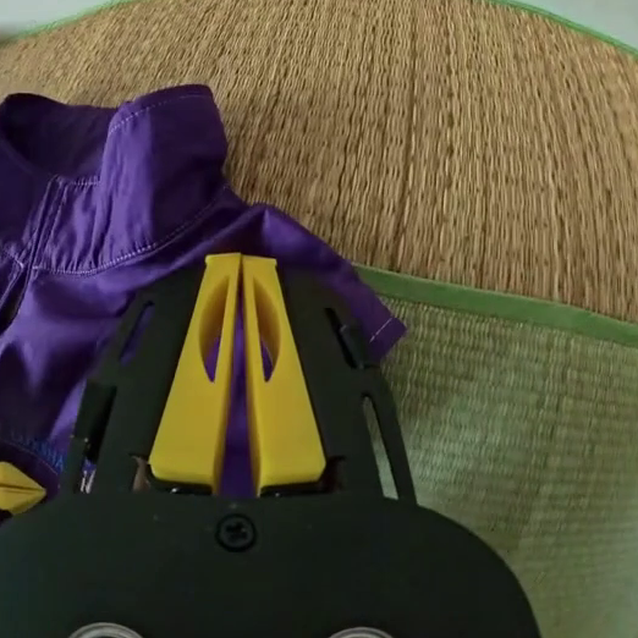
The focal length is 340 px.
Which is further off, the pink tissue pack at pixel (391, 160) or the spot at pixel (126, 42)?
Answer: Not in view.
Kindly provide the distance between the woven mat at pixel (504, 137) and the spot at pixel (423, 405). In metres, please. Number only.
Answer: 0.170
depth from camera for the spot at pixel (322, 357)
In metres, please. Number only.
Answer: 0.087
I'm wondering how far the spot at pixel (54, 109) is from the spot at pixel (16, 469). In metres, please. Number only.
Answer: 0.312
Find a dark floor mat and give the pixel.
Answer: Not in view.
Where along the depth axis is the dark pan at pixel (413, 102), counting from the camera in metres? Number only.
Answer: Dark pan not visible.
